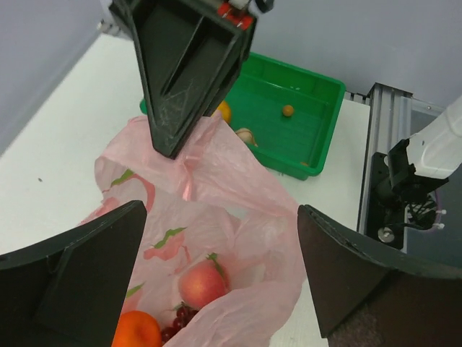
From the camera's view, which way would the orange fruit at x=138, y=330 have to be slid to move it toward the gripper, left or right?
right
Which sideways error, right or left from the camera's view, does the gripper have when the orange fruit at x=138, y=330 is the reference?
right
